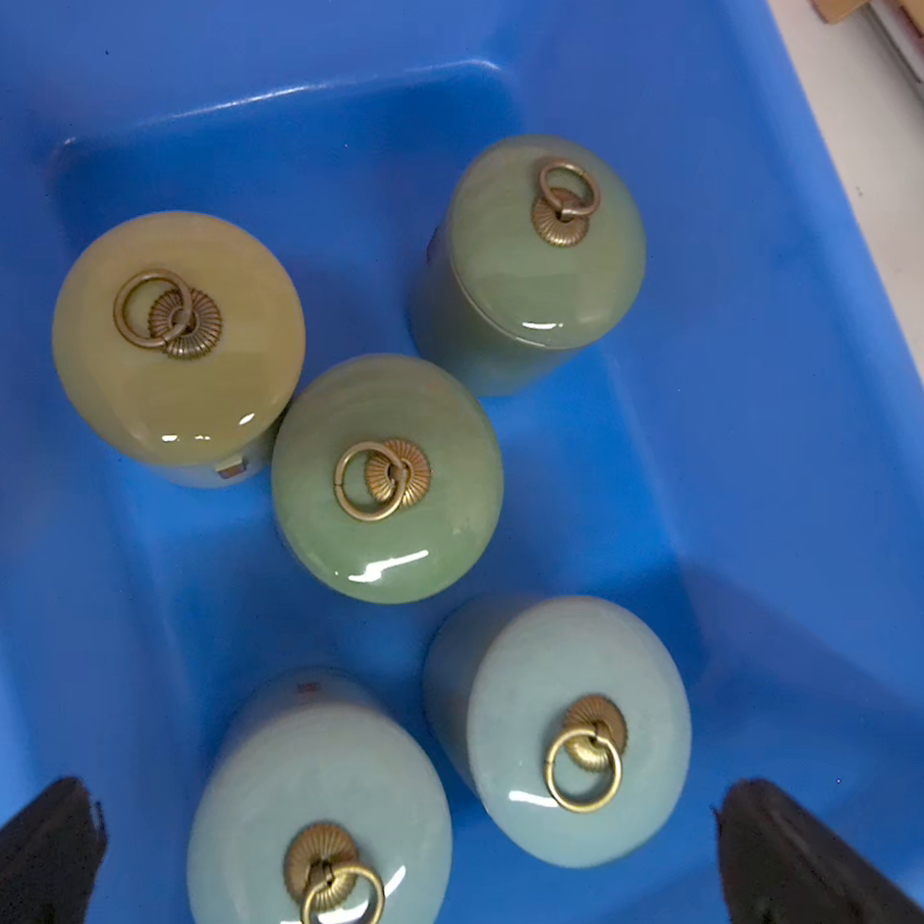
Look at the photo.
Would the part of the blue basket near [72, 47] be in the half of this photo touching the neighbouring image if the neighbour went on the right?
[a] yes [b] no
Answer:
b
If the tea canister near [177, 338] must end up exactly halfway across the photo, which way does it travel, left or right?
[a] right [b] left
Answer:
a
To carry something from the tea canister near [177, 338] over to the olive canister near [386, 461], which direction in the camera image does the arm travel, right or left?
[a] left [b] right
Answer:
b
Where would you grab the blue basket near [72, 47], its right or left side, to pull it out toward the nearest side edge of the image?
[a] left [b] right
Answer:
a
